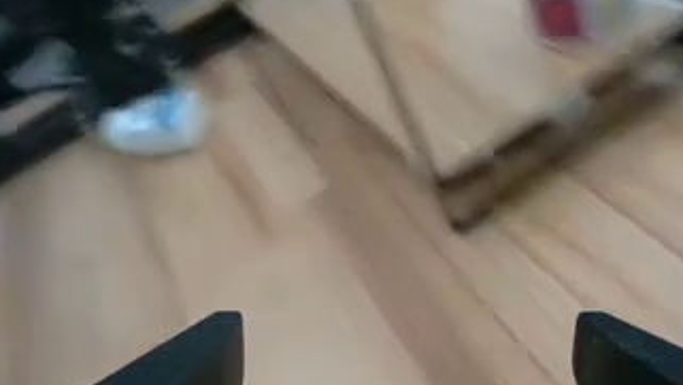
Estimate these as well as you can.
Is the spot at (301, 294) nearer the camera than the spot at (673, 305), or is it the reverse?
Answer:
spot at (673, 305)
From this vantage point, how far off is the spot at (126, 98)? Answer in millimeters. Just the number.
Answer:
709
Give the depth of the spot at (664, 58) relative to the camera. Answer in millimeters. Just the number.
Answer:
459
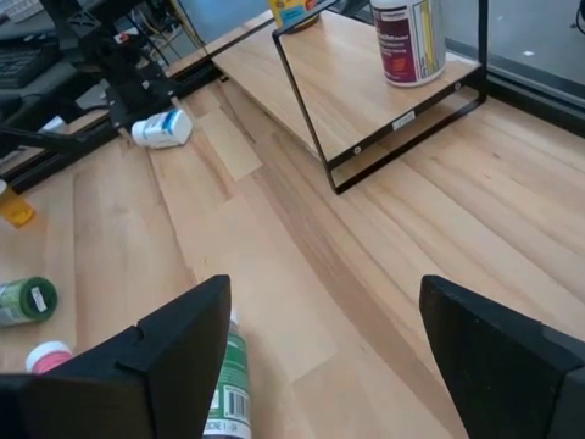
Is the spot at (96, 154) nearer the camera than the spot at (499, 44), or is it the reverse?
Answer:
spot at (96, 154)
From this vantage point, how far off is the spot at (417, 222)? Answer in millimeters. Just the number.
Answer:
366
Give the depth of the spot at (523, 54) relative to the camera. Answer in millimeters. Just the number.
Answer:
1829
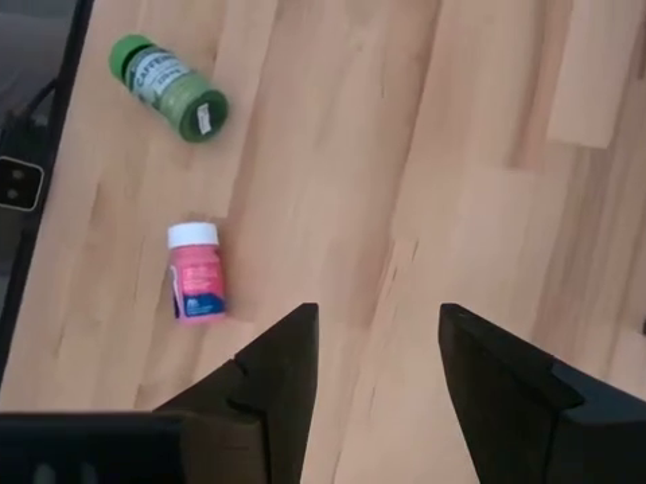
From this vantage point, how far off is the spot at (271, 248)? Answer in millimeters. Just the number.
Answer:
356
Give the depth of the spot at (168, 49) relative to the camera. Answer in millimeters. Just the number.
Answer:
402
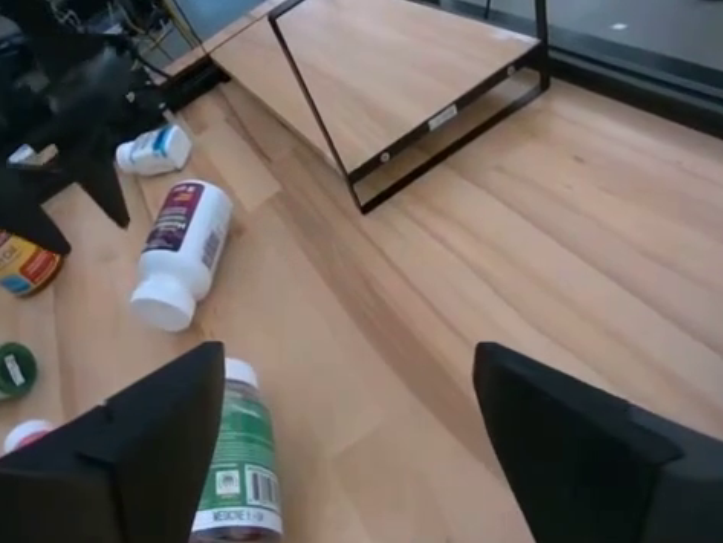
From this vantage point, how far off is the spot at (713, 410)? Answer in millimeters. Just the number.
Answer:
265
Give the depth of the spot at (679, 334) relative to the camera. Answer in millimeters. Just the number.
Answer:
293
